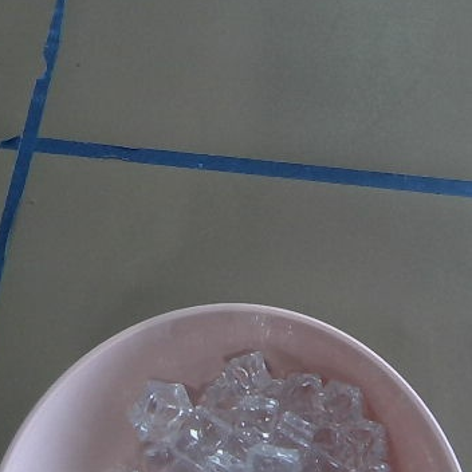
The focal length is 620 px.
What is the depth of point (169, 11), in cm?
41.7
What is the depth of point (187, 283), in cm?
37.2
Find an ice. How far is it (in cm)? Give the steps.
Pixel: (162, 405)
Opposite edges: (142, 396), (177, 424)
Span in the image = sqrt((177 - 142)^2 + (424 - 396)^2) = 45 px
Physical span: about 2.4 cm
Distance = focal length * physical span / span in the image = 620 * 2.4 / 45 = 33.1 cm
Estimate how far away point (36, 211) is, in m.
0.388
